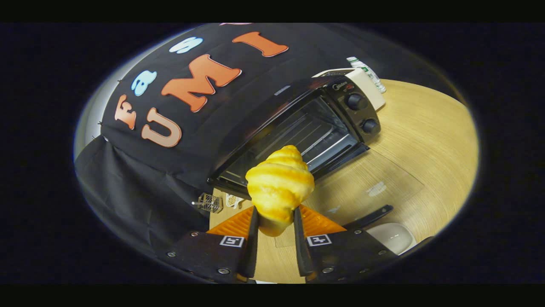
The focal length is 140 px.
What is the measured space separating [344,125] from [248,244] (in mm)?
247

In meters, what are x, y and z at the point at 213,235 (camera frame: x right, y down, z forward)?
(-0.040, 0.056, 0.070)

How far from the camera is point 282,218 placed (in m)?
0.115

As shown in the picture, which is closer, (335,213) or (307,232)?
(307,232)

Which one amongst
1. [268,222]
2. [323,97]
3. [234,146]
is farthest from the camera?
[234,146]

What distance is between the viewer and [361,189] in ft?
0.741

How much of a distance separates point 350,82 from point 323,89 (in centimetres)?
5.1

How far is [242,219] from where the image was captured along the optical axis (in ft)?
0.346

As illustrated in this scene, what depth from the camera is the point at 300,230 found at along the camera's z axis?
87 millimetres

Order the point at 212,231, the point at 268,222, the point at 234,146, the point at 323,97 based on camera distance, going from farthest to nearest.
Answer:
the point at 234,146 > the point at 323,97 > the point at 268,222 > the point at 212,231

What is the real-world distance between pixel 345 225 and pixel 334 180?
11.9 cm

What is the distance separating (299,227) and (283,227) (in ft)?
0.111

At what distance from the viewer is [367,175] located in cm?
23.3

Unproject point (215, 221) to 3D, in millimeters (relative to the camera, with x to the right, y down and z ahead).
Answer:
(-278, 327, 541)

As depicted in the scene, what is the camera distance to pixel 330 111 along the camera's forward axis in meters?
0.218

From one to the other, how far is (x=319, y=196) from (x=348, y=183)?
71mm

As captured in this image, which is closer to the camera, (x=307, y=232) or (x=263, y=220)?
(x=307, y=232)

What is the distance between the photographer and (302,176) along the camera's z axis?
13.1 cm

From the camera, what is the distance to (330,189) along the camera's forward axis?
277 millimetres

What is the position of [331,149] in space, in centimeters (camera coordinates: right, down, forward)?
(11.7, -2.3, 28.0)

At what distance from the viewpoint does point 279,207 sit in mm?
118

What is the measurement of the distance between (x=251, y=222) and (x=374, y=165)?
0.258m
